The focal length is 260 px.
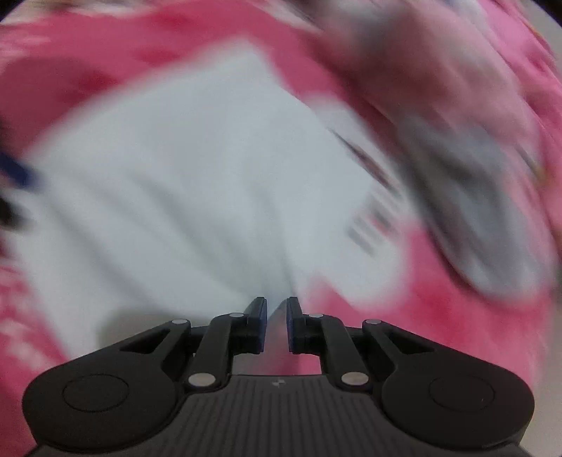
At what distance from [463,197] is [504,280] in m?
0.139

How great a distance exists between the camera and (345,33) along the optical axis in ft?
0.816

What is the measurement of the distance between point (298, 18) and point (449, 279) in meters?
0.560

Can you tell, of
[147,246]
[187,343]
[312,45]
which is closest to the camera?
[187,343]

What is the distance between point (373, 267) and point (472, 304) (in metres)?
0.173

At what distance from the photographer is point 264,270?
164 mm

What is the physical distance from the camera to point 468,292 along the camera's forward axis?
266 mm

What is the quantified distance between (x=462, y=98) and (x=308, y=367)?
0.907 feet

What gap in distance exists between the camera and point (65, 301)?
128 mm

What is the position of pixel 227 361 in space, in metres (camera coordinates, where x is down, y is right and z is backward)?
(0.033, -0.015, -0.067)

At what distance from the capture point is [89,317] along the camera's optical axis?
133 millimetres

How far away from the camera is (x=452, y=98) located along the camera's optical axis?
0.187 meters

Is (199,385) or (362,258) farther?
(362,258)

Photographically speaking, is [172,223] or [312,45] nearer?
[172,223]

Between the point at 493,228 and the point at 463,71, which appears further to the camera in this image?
the point at 493,228

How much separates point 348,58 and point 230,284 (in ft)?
1.033

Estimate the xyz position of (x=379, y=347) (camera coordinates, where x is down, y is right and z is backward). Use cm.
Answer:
(3.2, 3.0, -7.2)

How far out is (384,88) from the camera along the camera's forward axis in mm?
284

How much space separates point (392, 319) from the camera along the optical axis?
0.708ft

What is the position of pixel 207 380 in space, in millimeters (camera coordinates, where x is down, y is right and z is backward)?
(34, -18, -56)

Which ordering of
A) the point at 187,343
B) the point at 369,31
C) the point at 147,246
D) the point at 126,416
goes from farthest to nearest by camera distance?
the point at 369,31, the point at 147,246, the point at 187,343, the point at 126,416

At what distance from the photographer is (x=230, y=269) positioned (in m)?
0.158

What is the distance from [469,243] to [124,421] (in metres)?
0.312
